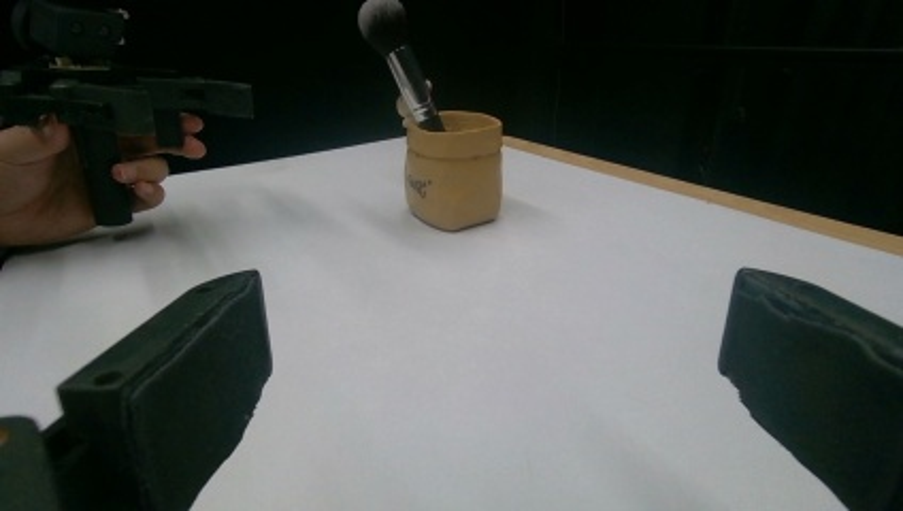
Question: The cup at (452, 162) width in inches?
Answer: I'd estimate 2.9 inches.

Question: How far is the makeup brush at (380, 33) located from the cup at (452, 162) in inches?
Answer: 4.0 inches

Question: Please report the distance between the lens and the makeup brush at (380, 33). In inches, please.
Answer: About 12.6 inches.

